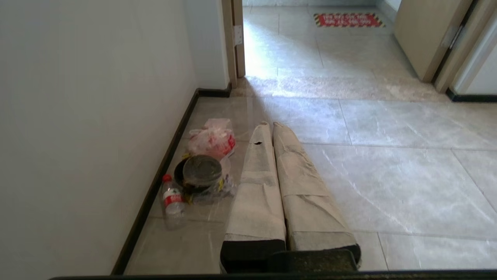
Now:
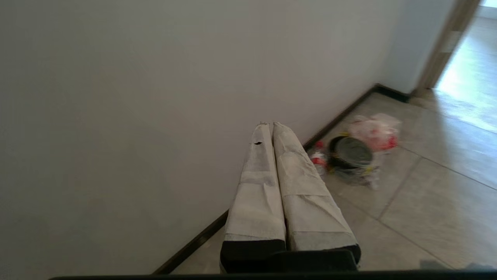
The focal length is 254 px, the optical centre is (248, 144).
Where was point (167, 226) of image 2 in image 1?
out of view
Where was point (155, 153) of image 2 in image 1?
[18, 215]
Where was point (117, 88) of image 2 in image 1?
out of view
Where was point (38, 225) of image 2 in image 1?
out of view
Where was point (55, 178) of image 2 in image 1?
out of view
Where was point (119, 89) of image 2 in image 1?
out of view
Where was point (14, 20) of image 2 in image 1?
out of view
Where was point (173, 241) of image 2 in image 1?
out of view
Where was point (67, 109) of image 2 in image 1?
out of view
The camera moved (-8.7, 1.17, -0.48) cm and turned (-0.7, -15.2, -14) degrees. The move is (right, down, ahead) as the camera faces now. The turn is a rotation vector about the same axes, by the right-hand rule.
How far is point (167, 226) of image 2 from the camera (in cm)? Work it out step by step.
Match in image 1: out of view, so can't triangulate
Estimated depth ≈ 64.1 cm
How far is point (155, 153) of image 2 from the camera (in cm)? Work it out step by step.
Match in image 1: (18, 215)
Lens distortion: small
Without the rotation = (18, 215) rotated by (0.7, 15.2, 14) degrees = (111, 159)
Disparity in x = 111 - 155 = -44 px
Pixels from centre = 111 - 248 = -137 px
Depth = (focal length * move right - pixels from centre * move ahead) / disparity = (254 * (-8.7) - (-137) * (-0.48)) / (-44) = (-2209.8 - 65.76) / (-44) = -2275.56 / (-44) = 51.7 cm
